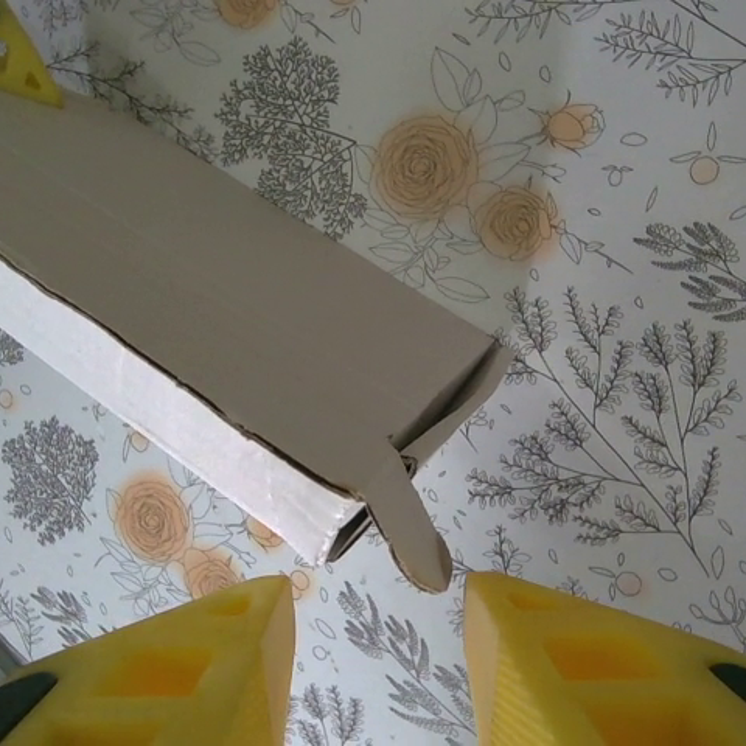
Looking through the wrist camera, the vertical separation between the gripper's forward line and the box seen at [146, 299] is 3.1 cm up.
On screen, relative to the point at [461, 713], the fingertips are higher.
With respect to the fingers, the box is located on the left.
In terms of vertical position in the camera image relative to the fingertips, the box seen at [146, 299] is further up.
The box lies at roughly 13.1 cm from the camera.
